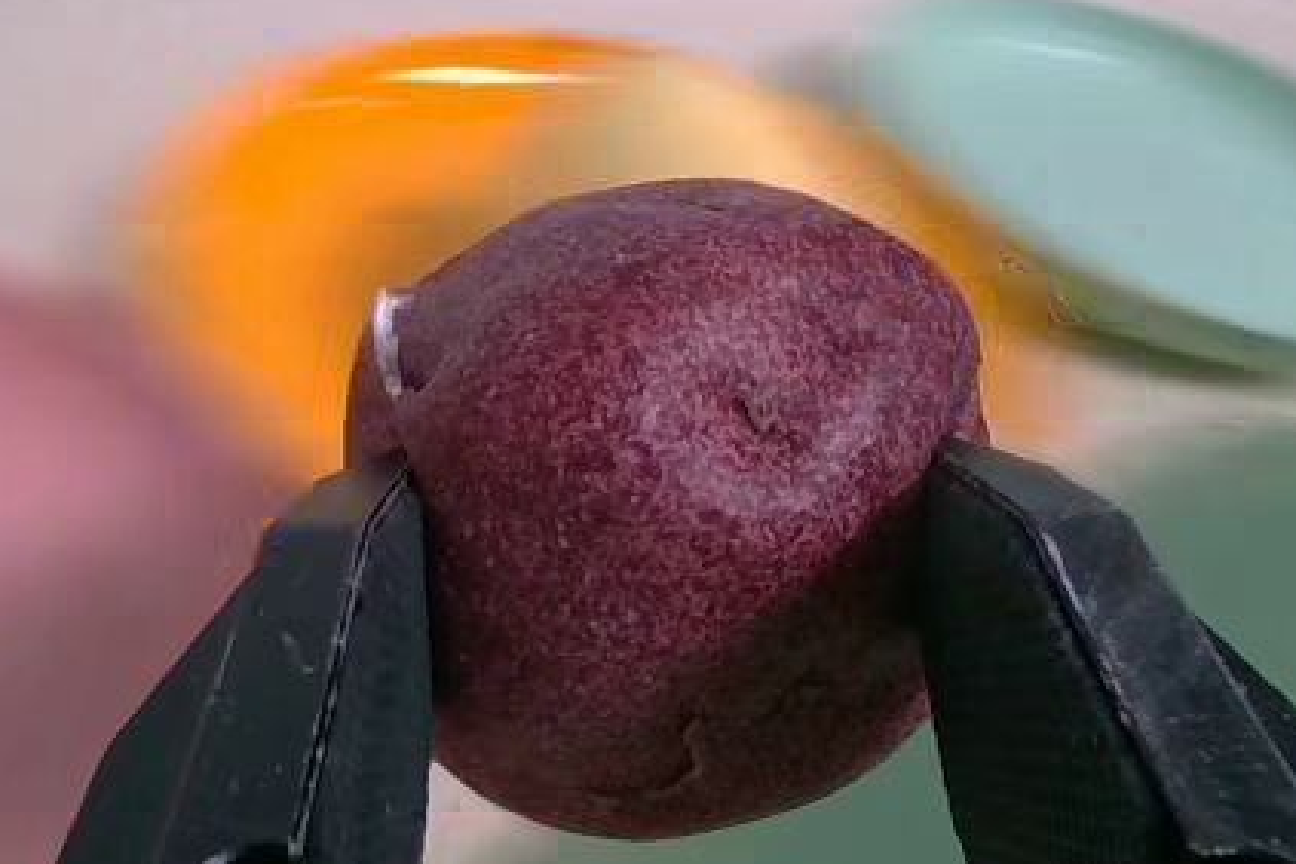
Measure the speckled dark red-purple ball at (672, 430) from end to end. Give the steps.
Physical size ≈ 5.4 cm
Edge pixels: (603, 194), (785, 811)
Size in pixels = √((785 - 603)² + (811 - 194)²) = 643 px
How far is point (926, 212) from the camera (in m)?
0.32
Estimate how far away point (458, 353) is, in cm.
9.7
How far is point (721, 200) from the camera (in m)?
0.11
